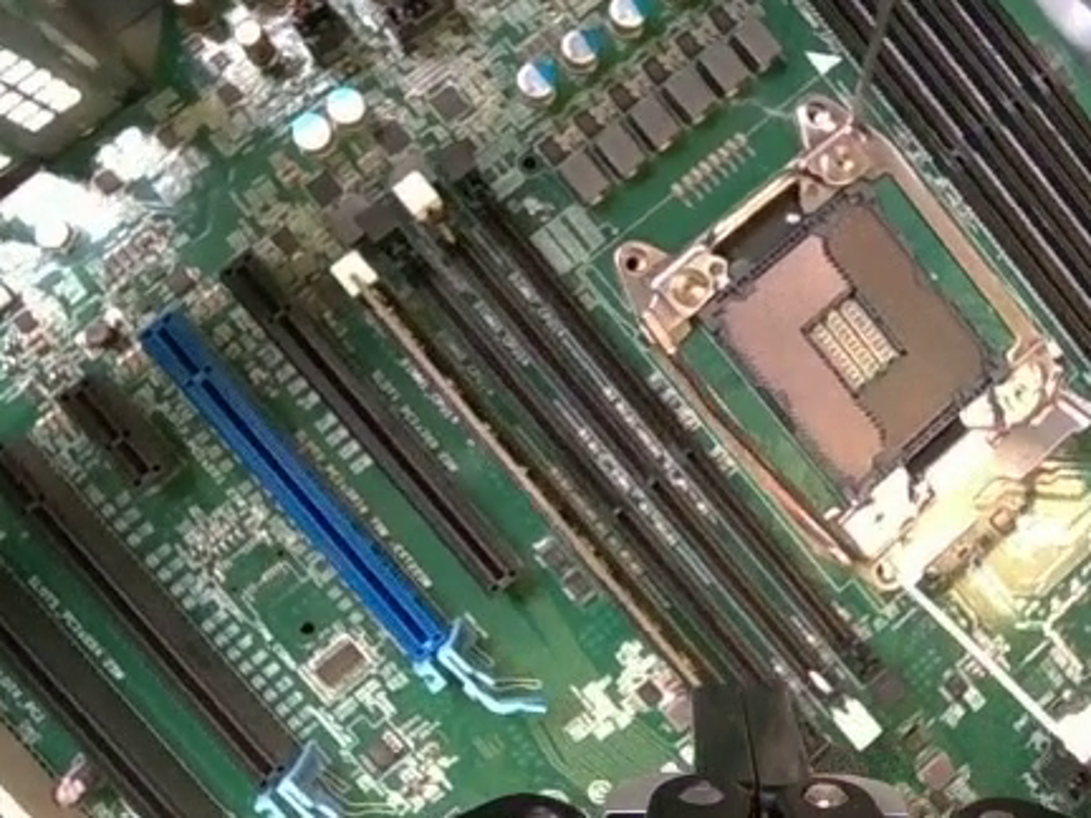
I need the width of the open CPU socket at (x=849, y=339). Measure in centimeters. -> 10.0
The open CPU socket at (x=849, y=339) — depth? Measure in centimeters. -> 23.5
